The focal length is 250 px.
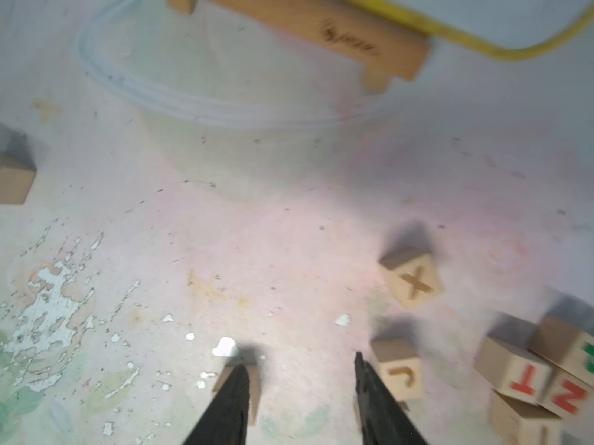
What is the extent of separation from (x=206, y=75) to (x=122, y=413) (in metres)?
0.274

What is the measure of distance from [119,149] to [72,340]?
0.156 meters

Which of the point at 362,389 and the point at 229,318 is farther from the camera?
the point at 229,318

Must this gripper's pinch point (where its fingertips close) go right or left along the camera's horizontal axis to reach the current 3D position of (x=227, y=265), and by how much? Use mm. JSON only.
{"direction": "left", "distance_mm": 57}

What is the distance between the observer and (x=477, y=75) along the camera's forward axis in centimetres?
19.6

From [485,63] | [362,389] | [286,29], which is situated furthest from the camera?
[485,63]

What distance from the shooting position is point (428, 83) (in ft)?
0.645

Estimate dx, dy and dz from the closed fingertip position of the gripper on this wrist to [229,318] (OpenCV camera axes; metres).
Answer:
(-0.056, 0.022, 0.112)

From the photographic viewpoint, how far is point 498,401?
202 millimetres

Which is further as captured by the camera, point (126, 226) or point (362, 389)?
point (126, 226)

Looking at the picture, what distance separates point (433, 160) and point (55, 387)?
0.363 metres

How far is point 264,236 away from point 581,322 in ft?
0.882

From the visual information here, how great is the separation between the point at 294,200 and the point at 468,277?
0.152 metres

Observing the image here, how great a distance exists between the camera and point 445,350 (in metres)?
0.206

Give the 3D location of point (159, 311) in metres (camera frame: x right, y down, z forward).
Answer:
(-0.115, 0.070, 0.206)

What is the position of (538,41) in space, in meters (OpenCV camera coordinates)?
(0.183, -0.128, 0.195)

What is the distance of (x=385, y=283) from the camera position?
0.669ft

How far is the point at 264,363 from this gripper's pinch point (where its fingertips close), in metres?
0.131

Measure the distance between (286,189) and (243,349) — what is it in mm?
130

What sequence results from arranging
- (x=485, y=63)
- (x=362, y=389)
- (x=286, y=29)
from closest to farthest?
(x=362, y=389)
(x=286, y=29)
(x=485, y=63)

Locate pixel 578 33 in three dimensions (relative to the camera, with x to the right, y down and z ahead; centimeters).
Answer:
(21.3, -13.4, 19.4)

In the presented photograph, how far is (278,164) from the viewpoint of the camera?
0.201 m

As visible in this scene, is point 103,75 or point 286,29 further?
point 103,75

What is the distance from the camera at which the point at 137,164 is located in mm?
202

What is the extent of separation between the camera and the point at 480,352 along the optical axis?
20.4 cm

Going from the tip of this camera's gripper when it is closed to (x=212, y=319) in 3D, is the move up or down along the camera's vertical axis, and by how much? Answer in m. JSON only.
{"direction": "down", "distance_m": 0.023}

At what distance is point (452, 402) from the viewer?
20.8 centimetres
